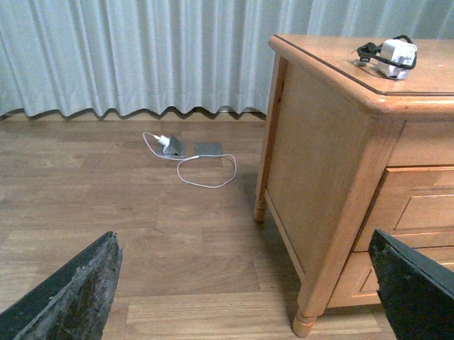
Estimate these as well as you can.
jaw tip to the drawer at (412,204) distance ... 42.3 cm.
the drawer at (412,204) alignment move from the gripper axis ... Right: 27.6 cm, then down: 16.7 cm.
